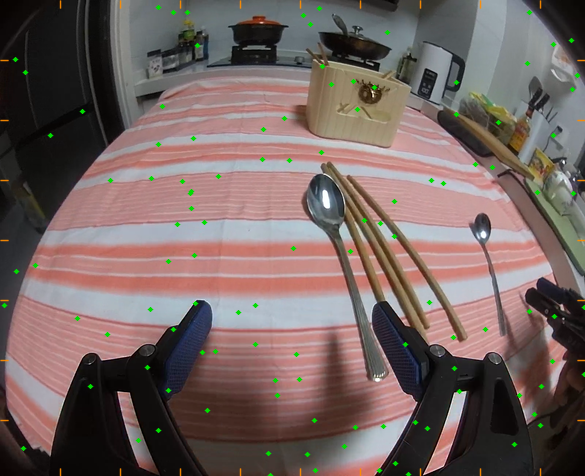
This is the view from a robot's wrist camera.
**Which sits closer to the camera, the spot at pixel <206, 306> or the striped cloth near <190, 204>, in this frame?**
spot at pixel <206, 306>

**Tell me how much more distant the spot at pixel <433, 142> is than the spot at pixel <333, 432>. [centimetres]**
32.4

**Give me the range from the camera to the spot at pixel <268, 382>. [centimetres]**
12.8

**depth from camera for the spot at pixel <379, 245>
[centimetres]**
20.8

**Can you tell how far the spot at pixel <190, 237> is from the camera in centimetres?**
19.7

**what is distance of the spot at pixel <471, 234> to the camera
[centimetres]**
24.3

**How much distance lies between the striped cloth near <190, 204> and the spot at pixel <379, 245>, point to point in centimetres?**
19.8

